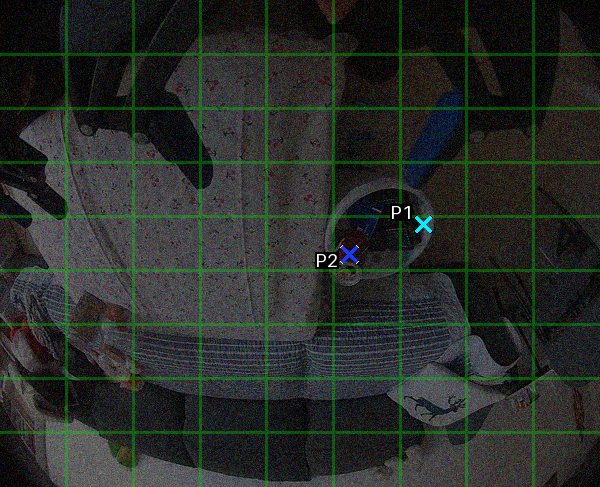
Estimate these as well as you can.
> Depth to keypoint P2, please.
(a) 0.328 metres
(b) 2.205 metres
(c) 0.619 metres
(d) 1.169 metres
a
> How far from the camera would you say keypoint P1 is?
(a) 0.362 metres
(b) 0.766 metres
a
